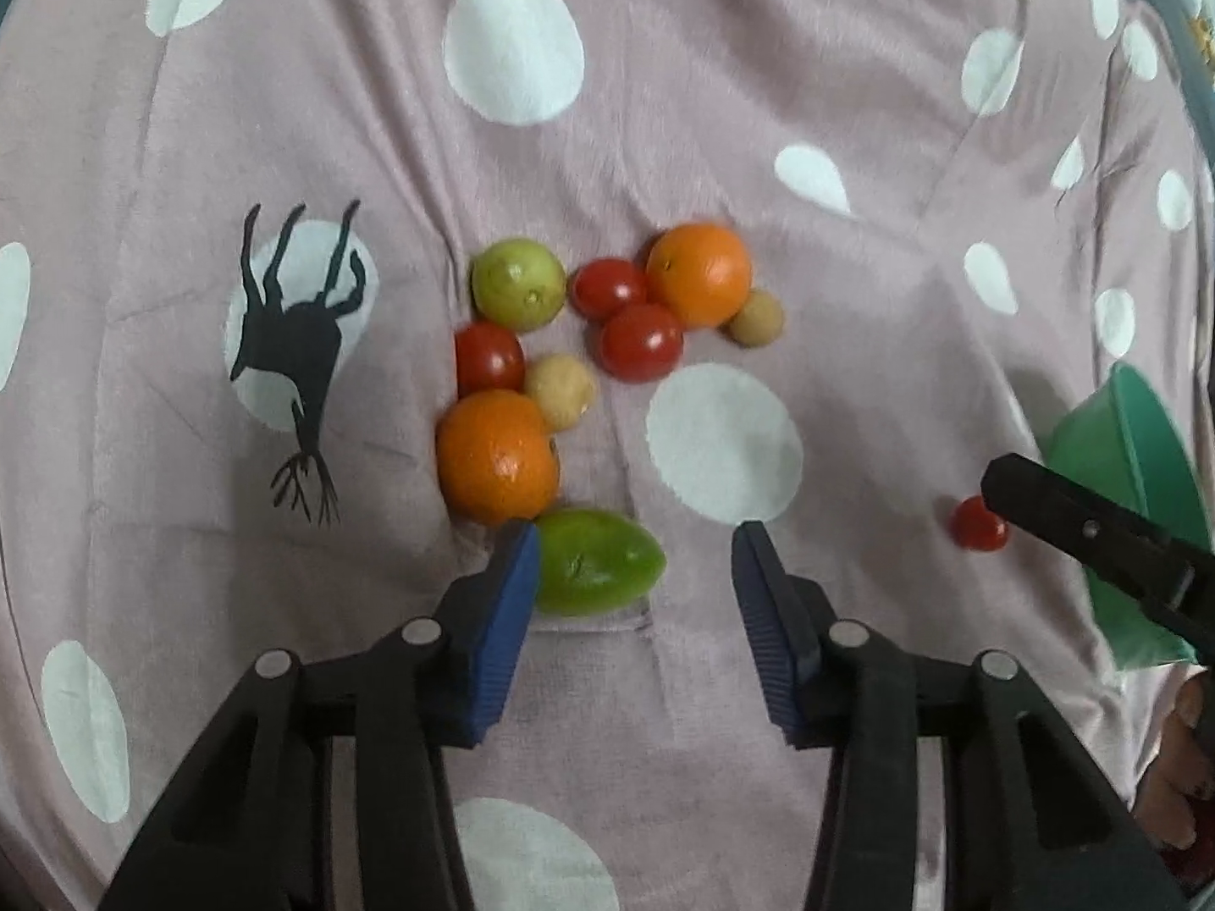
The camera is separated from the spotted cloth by 0.245 meters.
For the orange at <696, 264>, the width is 0.044 meters.
